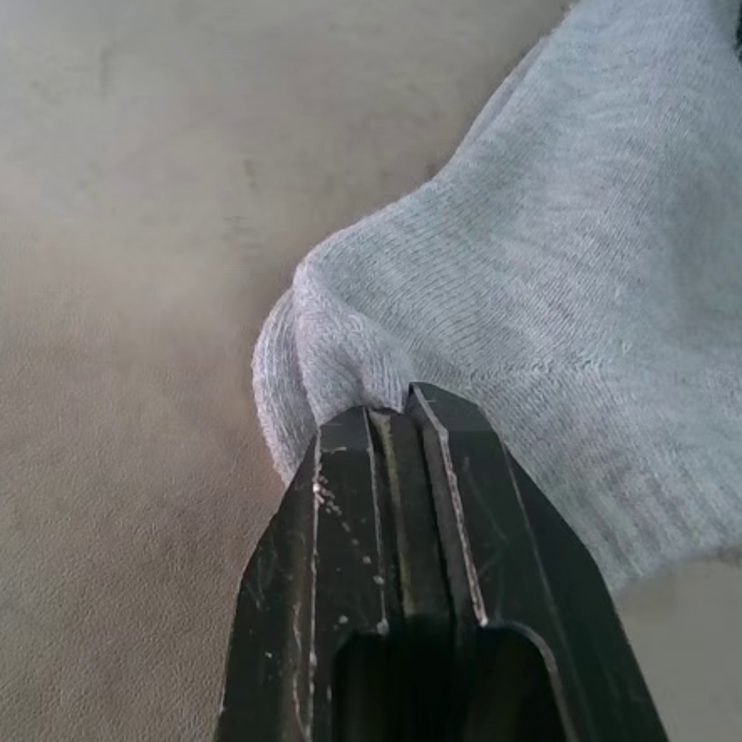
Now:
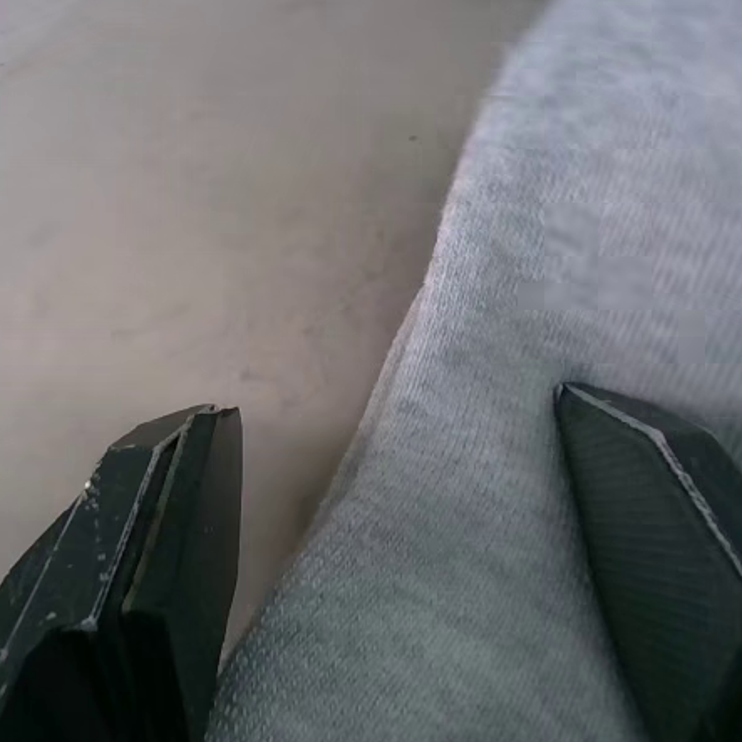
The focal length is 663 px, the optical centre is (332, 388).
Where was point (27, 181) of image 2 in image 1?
out of view
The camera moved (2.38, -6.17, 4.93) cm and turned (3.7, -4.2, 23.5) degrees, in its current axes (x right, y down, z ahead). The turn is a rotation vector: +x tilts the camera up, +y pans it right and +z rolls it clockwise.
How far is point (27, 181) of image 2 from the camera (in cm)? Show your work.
Match in image 1: out of view, so can't triangulate
Depth by eye ≈ 15.5 cm
